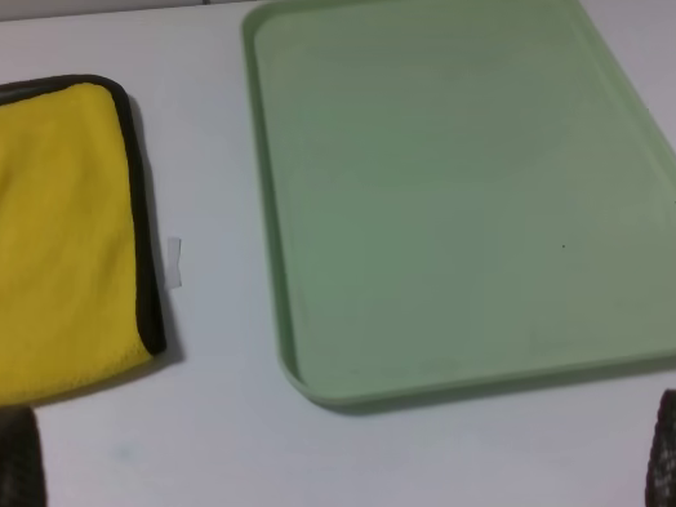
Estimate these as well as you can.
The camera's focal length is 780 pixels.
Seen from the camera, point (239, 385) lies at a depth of 0.43 meters.
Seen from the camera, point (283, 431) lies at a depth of 0.41 meters.
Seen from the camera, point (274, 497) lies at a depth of 0.38 meters.
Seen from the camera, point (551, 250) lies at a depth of 0.48 meters.
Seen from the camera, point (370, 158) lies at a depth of 0.53 meters.
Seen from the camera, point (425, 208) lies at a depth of 0.50 meters.
